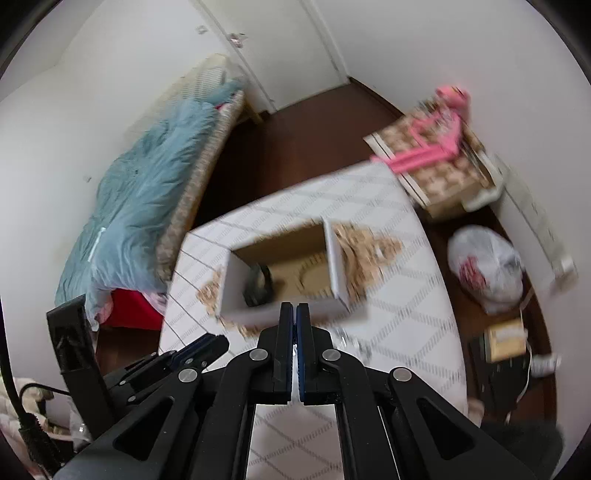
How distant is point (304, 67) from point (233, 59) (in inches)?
28.35

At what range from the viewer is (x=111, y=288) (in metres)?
0.561

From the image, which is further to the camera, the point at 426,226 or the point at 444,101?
the point at 426,226

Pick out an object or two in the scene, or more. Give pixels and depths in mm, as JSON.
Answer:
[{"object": "plastic bag", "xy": [488, 270], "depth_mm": 438}]

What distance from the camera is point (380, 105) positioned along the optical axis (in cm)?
142.3

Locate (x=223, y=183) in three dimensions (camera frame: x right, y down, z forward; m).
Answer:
(-0.554, -0.539, 1.693)

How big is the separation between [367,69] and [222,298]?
72.84 inches

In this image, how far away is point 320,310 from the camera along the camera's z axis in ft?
0.969

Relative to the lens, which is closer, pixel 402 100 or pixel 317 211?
pixel 317 211

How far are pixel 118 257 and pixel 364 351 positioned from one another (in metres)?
0.681

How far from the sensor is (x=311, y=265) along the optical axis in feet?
1.237

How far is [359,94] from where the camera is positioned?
64.94 inches

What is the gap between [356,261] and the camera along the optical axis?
0.348 meters

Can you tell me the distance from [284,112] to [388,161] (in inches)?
70.40

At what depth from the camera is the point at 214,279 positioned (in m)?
0.471

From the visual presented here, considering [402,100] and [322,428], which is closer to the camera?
[322,428]

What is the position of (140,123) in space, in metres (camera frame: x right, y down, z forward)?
(-1.787, -1.485, 1.894)

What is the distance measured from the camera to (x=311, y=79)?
1.880 meters
